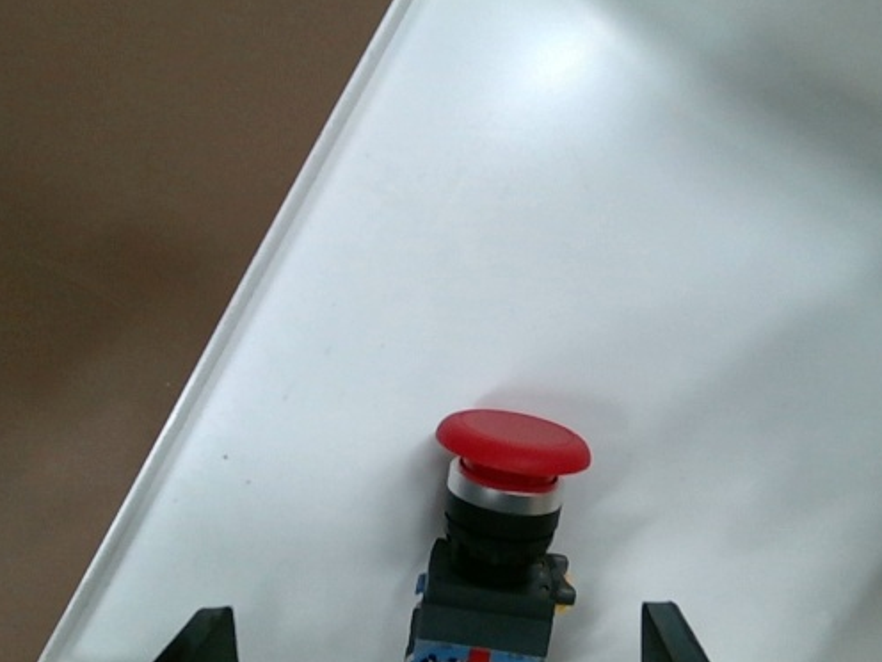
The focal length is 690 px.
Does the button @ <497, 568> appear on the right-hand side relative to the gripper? yes
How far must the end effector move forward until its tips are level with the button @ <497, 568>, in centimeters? 0.6 cm
